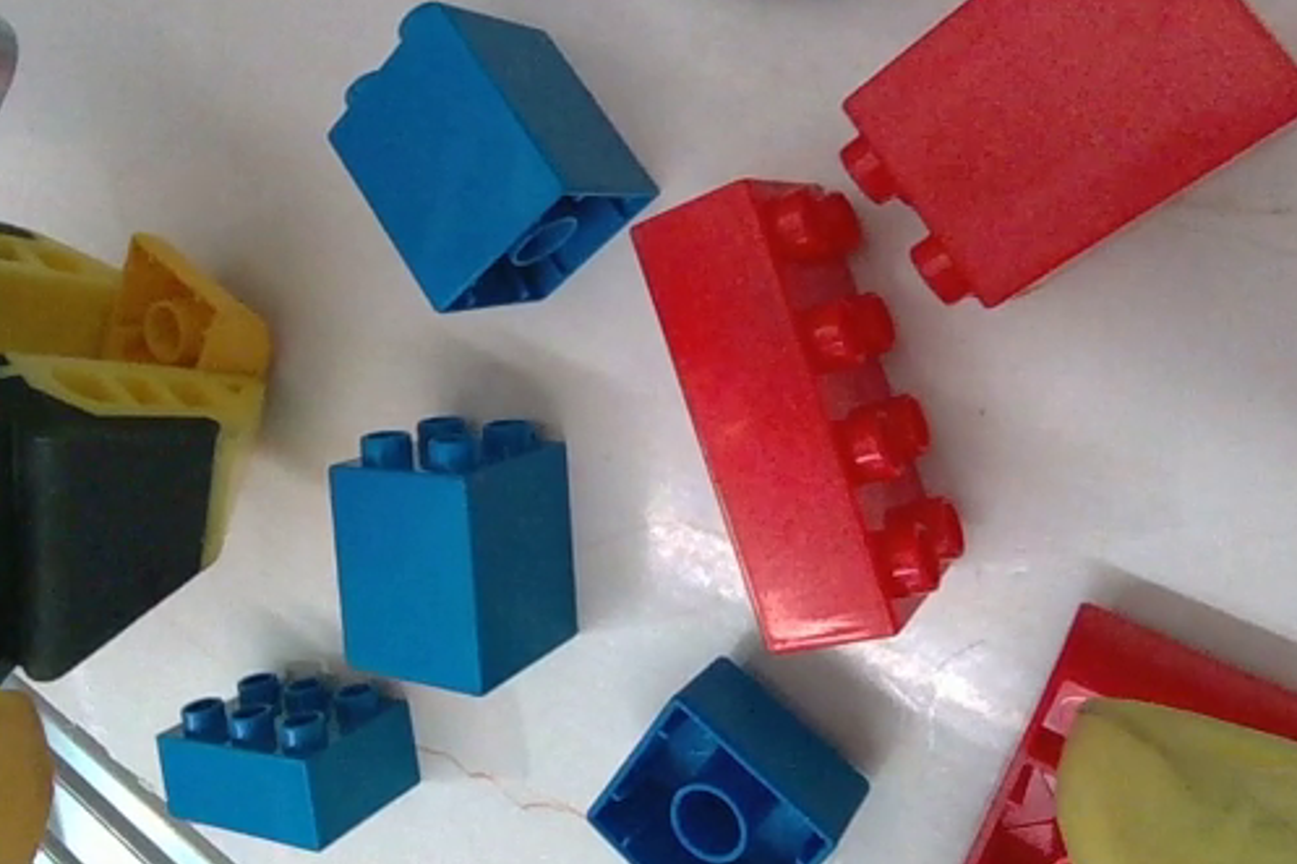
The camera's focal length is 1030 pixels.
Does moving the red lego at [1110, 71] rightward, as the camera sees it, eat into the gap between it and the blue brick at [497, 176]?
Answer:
no
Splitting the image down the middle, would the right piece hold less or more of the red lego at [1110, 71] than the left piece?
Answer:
more
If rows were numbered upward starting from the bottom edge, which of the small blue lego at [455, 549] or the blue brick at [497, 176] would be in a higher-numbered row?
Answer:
the blue brick
